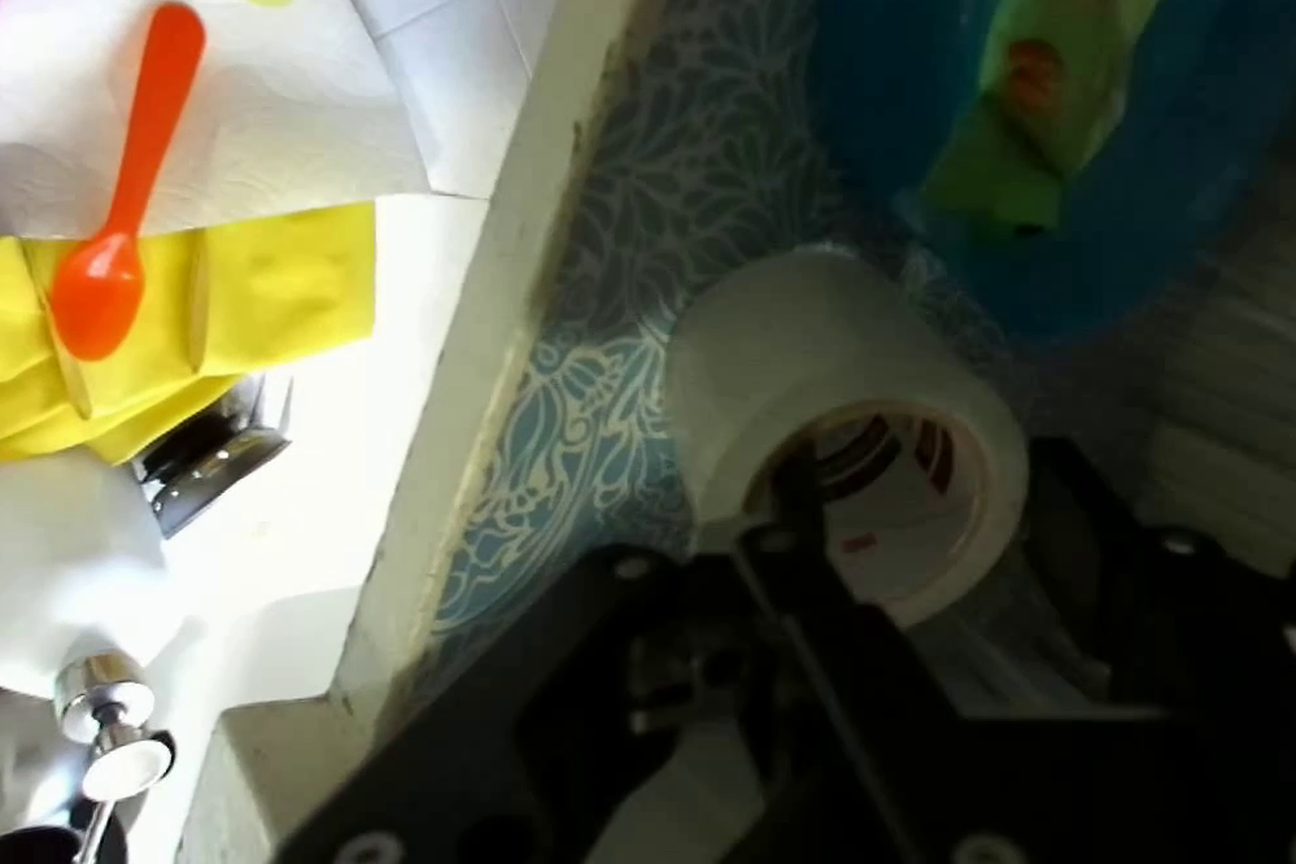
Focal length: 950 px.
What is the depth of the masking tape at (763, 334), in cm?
17.6
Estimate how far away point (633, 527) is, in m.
0.21
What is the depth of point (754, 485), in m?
0.16
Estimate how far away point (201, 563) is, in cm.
56.0
